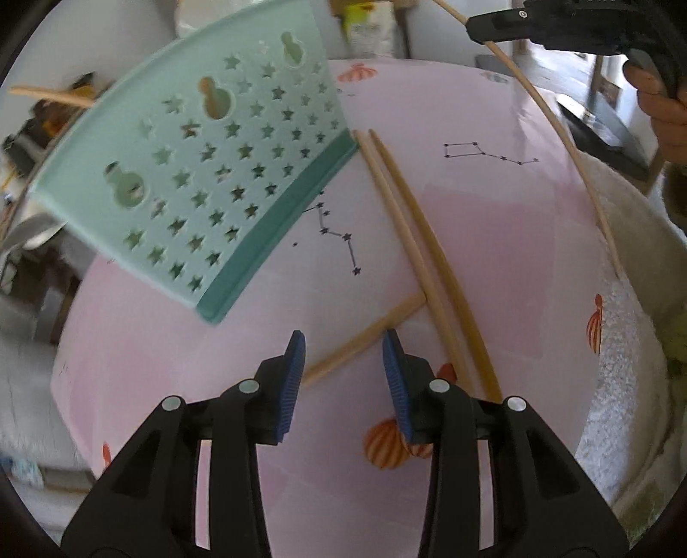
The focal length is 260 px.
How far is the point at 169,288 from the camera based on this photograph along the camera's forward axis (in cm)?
12.0

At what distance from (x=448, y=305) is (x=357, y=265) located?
0.064m

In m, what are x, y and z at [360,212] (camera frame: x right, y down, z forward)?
(0.011, -0.047, 0.194)

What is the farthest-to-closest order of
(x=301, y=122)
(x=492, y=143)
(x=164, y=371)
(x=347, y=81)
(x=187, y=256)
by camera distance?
(x=347, y=81)
(x=492, y=143)
(x=164, y=371)
(x=301, y=122)
(x=187, y=256)

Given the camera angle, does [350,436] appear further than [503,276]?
No

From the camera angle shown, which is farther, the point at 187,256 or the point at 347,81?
the point at 347,81

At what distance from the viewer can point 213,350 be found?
0.556ft

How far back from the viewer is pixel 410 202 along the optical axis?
0.181 metres

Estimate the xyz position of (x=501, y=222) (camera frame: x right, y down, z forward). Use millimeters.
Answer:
(111, -37, 163)

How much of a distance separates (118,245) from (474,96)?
1.226 feet

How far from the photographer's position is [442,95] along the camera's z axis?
0.257 m

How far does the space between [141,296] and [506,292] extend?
32.0cm

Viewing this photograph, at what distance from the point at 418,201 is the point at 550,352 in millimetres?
140

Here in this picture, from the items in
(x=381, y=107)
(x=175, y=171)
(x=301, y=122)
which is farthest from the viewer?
(x=381, y=107)

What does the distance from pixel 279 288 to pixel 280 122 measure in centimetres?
10.9

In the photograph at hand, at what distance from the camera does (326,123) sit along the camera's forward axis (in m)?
0.165

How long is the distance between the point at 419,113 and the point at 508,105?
12.3 cm

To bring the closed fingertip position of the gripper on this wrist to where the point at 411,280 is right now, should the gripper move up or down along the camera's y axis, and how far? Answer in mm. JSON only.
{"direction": "up", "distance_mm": 32}

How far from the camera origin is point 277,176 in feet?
0.501

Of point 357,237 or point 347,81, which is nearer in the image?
point 357,237

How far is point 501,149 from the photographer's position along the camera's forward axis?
19.5cm

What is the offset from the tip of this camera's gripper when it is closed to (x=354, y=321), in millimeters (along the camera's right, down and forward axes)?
(6, -7, 27)

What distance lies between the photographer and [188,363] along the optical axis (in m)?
0.169

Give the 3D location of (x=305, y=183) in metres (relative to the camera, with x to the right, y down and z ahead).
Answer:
(-0.028, -0.065, 0.180)

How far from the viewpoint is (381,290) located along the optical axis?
163 millimetres

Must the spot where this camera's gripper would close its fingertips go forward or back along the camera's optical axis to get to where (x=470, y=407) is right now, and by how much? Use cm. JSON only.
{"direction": "back", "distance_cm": 6.3}

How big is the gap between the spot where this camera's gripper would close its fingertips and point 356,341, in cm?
1.8
